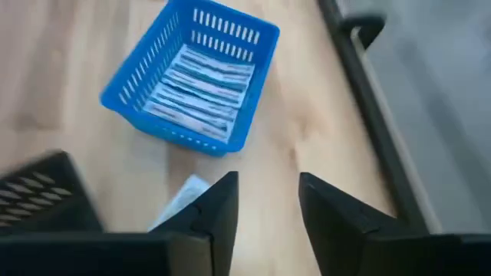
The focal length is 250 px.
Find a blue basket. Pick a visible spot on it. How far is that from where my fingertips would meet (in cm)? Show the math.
Where the fingertips would meet: at (270, 180), depth ≈ 10.9 cm
Blue basket: at (193, 77), depth ≈ 27.8 cm
Ahead = object depth - fingertip depth = 27.8 - 10.9 = 16.9 cm
Right of the fingertips ≈ -7.0 cm
Down from the fingertips ≈ -8.7 cm
Distance = √(ahead² + right² + down²) = √(16.9² + (-7.0)² + (-8.7)²) = 20.3 cm
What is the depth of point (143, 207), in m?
0.213
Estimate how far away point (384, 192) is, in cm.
26.3
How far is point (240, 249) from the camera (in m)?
0.213
